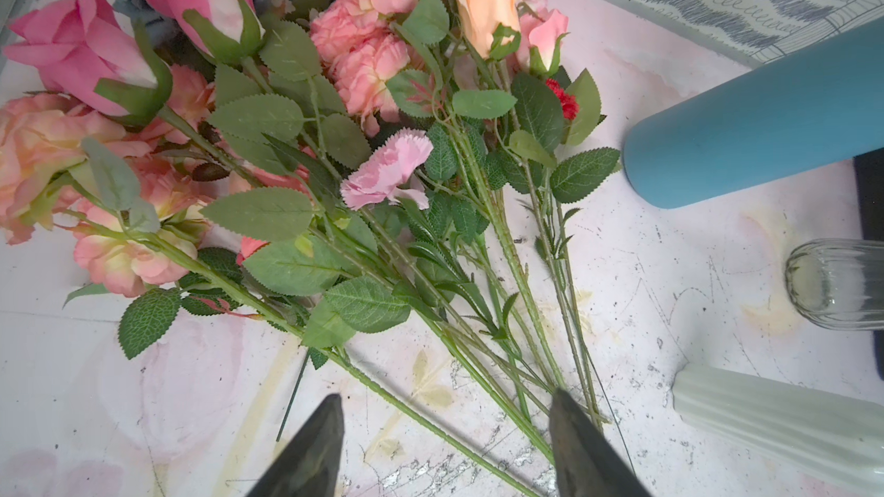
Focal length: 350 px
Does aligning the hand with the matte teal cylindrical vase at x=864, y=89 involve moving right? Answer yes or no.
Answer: Yes.
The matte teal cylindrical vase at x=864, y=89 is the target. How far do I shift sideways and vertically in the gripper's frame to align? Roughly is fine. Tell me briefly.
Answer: It's 26 centimetres to the right and 5 centimetres up.
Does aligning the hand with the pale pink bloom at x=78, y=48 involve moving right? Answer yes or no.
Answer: No.
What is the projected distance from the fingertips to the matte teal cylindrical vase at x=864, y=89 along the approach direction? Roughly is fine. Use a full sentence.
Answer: The matte teal cylindrical vase at x=864, y=89 lies ahead of the gripper tips, along the gripper axis, by 17 centimetres.
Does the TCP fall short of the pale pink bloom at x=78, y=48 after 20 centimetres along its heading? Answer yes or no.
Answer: No.
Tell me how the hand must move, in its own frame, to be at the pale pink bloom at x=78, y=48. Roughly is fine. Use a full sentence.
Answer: Move 17 centimetres to the left, 8 centimetres up and 11 centimetres forward.
